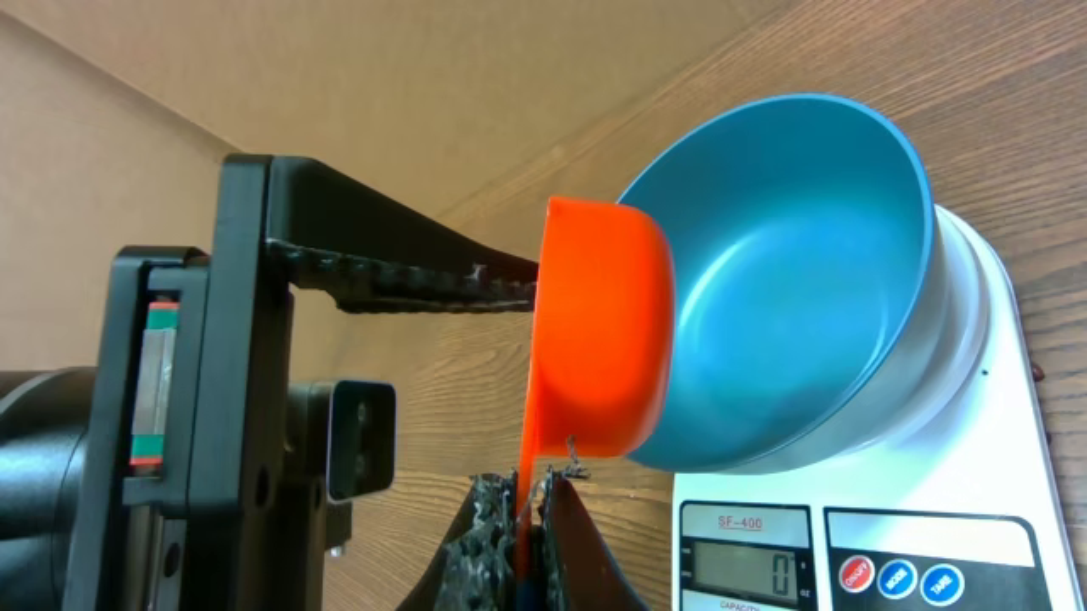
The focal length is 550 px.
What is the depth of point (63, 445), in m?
0.102
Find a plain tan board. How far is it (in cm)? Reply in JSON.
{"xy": [425, 92], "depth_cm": 60.6}
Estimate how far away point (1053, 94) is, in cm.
25.4
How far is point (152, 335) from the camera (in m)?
0.100
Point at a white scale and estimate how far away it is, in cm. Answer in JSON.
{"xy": [911, 525], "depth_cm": 20.8}
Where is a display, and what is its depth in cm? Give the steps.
Location: (744, 569)
Endpoints: (696, 565), (795, 577)
Size in the image = sqrt((795 - 696)^2 + (577 - 565)^2) = 100 px
Physical size: about 4.7 cm
Distance from the camera = focal length * physical size / size in the image = 550 * 4.7 / 100 = 25.9 cm
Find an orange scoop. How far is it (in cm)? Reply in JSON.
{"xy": [605, 291], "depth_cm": 9.4}
